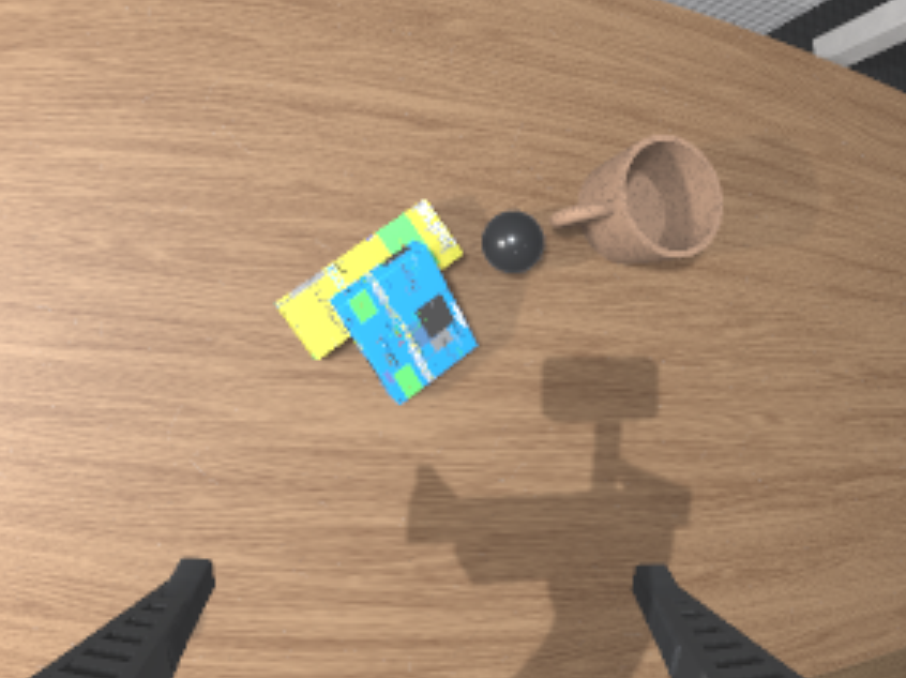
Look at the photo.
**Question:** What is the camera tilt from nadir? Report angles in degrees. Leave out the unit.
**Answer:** 16

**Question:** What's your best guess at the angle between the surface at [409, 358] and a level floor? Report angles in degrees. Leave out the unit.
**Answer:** 25

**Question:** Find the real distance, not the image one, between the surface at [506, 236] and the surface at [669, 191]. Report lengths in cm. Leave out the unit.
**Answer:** 14.2

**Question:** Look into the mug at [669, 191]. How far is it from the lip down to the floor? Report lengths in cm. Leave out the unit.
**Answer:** 6.0

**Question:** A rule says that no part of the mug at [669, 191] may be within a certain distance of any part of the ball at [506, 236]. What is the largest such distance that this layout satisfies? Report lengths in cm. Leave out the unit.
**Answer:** 0.7

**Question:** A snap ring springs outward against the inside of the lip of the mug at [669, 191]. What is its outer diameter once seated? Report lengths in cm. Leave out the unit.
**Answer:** 7.1

